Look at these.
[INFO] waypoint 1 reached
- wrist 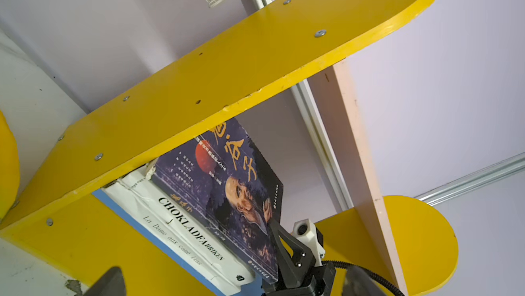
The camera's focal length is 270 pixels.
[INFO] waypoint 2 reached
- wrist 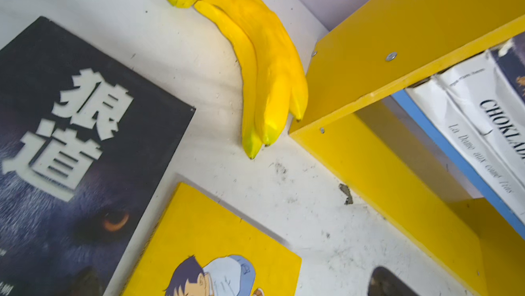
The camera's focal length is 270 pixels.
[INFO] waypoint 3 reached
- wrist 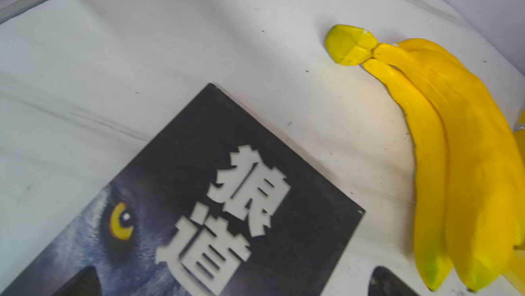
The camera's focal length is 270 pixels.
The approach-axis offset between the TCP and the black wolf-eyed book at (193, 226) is 6.7 cm.
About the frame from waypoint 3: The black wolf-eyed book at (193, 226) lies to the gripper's left.
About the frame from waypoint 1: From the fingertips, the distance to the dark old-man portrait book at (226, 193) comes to 23.7 cm.
